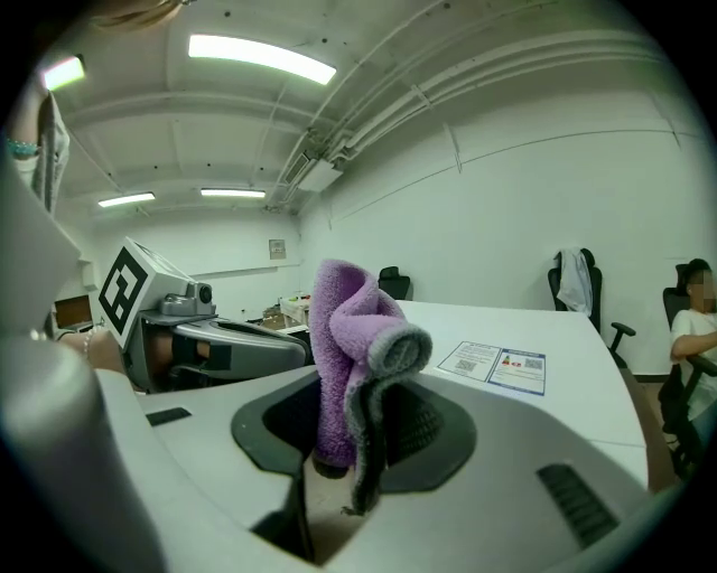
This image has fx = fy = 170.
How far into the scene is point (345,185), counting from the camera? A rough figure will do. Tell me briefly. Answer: The picture puts point (345,185) at a depth of 10 feet.
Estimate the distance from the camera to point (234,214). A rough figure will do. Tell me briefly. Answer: Along the camera's viewing axis, point (234,214) is 12 feet out.
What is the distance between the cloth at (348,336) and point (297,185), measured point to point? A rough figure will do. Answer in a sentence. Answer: Point (297,185) lies at a distance from the cloth at (348,336) of about 12 feet.
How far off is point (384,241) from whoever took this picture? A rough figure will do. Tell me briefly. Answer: In camera coordinates, point (384,241) has a depth of 8 feet.
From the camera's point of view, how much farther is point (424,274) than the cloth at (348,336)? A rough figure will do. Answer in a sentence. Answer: In this image, point (424,274) is behind the cloth at (348,336) by roughly 6 feet.
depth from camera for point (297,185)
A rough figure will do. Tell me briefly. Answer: Looking through the camera, point (297,185) is about 10 feet away.
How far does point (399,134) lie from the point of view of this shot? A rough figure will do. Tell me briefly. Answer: The depth of point (399,134) is 6 feet.
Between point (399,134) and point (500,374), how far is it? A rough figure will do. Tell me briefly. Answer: The estimated distance from point (399,134) to point (500,374) is 9 feet.
